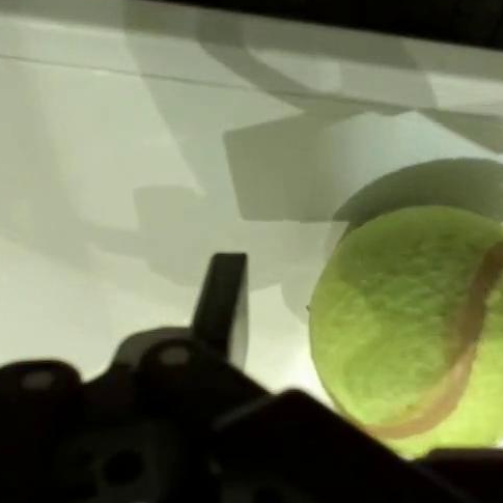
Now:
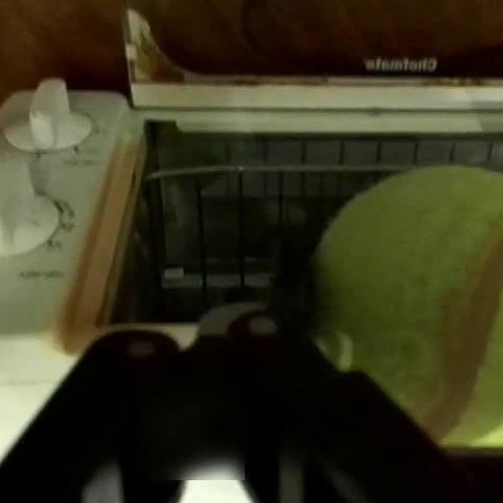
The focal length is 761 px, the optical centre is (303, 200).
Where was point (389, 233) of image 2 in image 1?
moved
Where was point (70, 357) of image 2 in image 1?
out of view
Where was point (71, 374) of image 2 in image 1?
on the gripper
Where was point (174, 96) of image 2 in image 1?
out of view
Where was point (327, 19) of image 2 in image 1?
out of view
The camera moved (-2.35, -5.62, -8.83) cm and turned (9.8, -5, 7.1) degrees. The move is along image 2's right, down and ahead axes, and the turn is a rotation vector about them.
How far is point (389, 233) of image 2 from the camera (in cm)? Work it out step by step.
Match in image 1: it moved, so can't triangulate
Estimated depth ≈ 14.6 cm
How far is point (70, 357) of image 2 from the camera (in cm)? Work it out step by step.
Match in image 1: out of view, so can't triangulate
Estimated depth ≈ 25.7 cm
